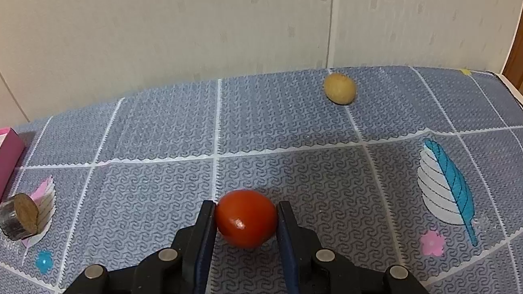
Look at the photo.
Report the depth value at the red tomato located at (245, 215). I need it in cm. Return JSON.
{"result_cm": 10.5}

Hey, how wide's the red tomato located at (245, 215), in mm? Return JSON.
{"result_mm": 27}

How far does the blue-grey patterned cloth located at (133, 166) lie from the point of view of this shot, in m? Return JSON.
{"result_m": 0.177}

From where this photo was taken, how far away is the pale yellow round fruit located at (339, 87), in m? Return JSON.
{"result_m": 0.193}

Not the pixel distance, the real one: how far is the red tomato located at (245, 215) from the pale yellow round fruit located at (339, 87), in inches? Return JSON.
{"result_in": 5.5}

